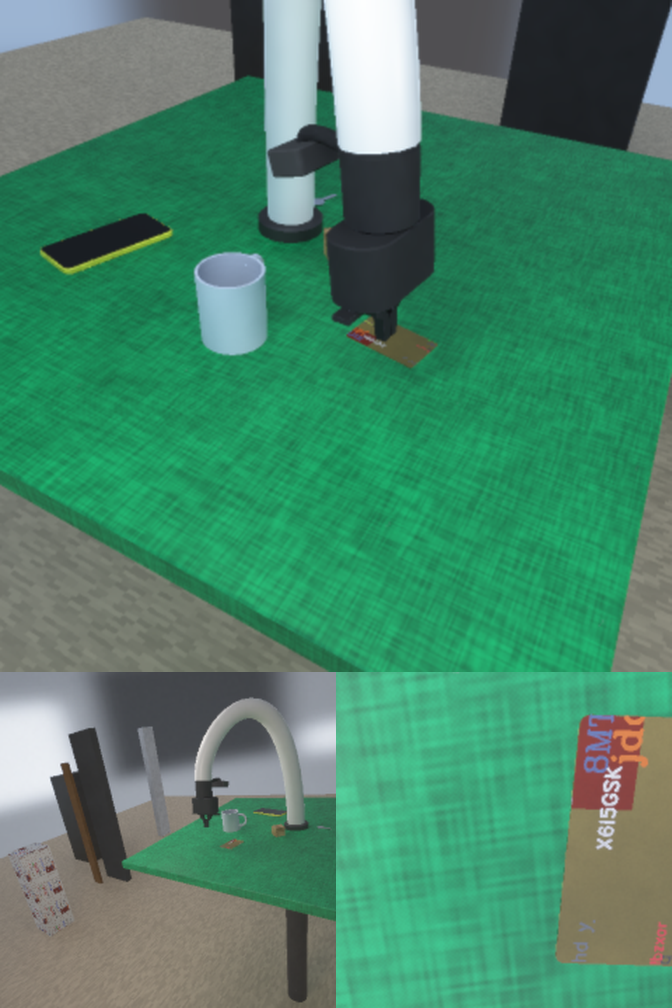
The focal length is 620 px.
Q1. dist the card at 648,839 to pixel 363,936?
A1. Best guess: 0.103 m.

Q2. Looking at this photo, what's the depth of pixel 363,936?
A2. About 0.213 m from the camera.

Q3. Can you tell how far the card at 648,839 is from the camera?
A3. 0.216 m.

Q4. distance from pixel 535,952 to pixel 437,815?
A4. Looks like 0.061 m.

Q5. What is the true 3D distance from pixel 567,829 to pixel 512,818?
A5. The distance is about 0.019 m.

